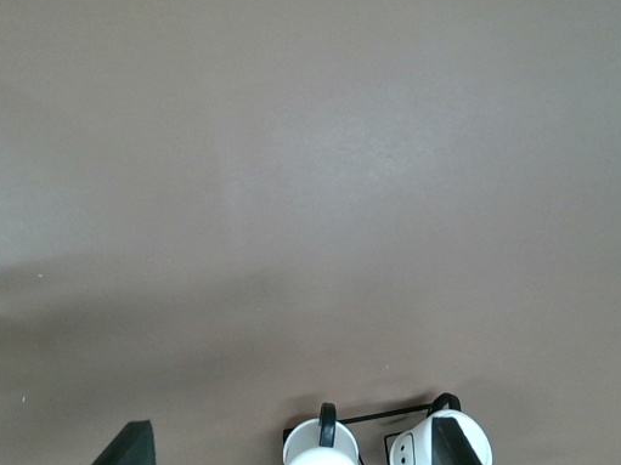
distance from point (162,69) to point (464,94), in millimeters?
387 mm
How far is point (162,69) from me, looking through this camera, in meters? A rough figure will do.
0.60 m
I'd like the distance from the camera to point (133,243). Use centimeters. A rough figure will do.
62 cm
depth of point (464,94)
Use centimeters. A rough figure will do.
61 cm
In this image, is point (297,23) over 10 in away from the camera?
yes
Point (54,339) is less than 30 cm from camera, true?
no
